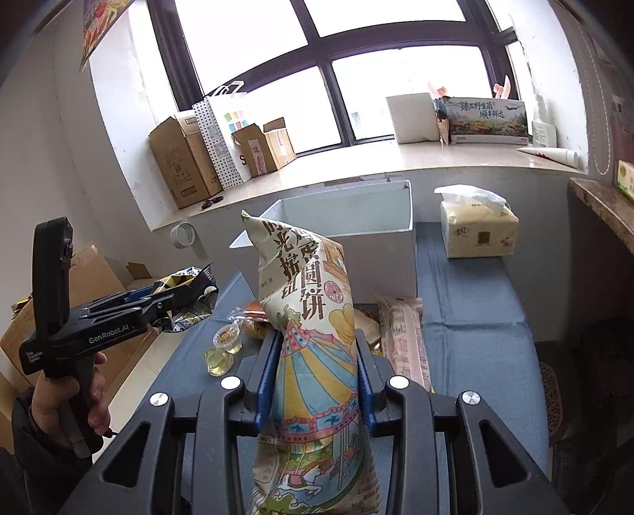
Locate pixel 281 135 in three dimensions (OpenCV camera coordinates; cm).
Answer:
(-12.9, -58.1, 90.0)

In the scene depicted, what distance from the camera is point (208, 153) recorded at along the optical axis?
2.716ft

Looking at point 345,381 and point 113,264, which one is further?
point 113,264

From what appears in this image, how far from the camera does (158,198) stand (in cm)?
86.8

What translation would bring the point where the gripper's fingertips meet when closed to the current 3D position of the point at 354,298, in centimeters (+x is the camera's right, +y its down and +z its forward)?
(6.3, 0.0, 23.4)

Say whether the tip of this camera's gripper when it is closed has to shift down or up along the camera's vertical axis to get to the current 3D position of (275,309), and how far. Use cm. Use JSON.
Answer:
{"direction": "up", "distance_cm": 2.1}

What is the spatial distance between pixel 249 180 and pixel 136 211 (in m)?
0.507

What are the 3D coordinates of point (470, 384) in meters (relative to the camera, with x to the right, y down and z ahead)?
(0.173, 0.121, 0.206)

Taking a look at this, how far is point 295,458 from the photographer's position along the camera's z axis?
6.5cm

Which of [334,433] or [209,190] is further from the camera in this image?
[209,190]

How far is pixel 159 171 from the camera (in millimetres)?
856

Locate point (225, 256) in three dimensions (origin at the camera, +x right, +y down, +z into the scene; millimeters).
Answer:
(-290, -58, 780)

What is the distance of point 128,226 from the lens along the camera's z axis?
34.68 inches

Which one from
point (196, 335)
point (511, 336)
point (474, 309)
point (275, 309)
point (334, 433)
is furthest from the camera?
point (196, 335)

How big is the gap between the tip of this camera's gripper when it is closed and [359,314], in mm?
184

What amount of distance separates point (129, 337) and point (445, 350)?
319 mm

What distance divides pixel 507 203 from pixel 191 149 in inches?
39.83

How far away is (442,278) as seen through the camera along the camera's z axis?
0.351 meters

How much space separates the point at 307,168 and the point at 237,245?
0.459 m

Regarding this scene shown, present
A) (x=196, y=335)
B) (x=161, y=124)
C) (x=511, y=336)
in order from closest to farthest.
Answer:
(x=511, y=336) < (x=196, y=335) < (x=161, y=124)

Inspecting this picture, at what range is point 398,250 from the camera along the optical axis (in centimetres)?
28.7

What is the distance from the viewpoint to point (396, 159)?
0.546 metres

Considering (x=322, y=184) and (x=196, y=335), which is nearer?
(x=196, y=335)

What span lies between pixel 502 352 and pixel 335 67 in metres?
1.103

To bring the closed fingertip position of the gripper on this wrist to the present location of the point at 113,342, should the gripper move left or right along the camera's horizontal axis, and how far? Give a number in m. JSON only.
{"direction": "left", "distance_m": 0.142}

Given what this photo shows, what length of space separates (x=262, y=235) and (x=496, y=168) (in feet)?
1.666

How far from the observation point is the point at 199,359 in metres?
0.364
